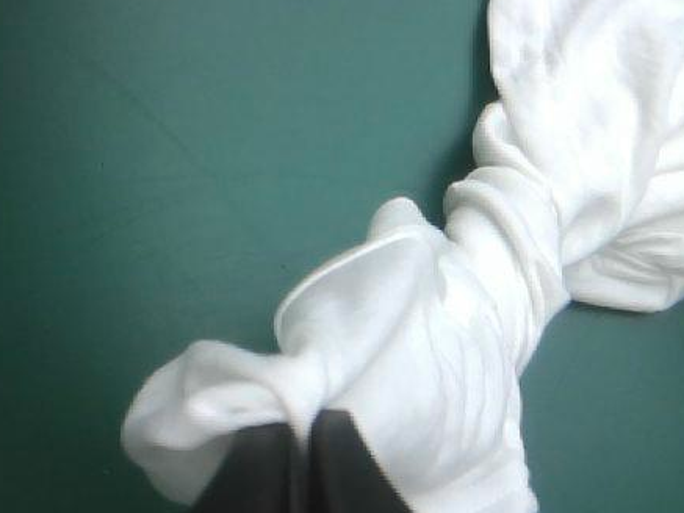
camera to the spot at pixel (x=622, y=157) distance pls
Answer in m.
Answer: 0.37 meters.
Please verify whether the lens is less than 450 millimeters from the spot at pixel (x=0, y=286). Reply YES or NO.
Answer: YES.
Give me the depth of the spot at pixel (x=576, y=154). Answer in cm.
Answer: 36 centimeters.
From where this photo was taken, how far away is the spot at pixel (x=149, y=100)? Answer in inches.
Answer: 15 inches.
